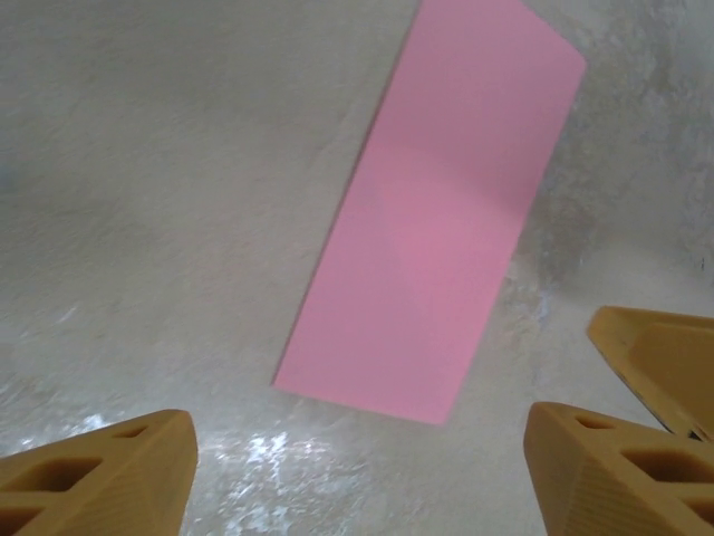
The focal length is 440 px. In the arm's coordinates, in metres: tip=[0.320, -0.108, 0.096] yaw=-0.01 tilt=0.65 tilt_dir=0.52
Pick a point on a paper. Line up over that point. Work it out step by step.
Paper: pixel (435, 223)
Spot straight below the gripper: (237, 331)
Error right in the picture ≈ 0.094 m
Error up in the picture ≈ 0.037 m
Picture right, in the arm's axes = (cos(yaw), sin(yaw)) = (cos(-0.01), sin(-0.01)) = (1.000, -0.010)
Picture up, in the arm's axes = (-sin(yaw), cos(yaw)) = (0.010, 1.000)
Move = error right * picture right + error up * picture up = 0.094 * (1.000, -0.010) + 0.037 * (0.010, 1.000) = (0.094, 0.036) m
Target = tip + move = (0.320, -0.108) + (0.094, 0.036) = (0.414, -0.072) m
Length of the move = sqrt(0.094^2 + 0.036^2) = 0.101 m
Already lined up (within 0.02 m)? 0.101 >= 0.02, so no
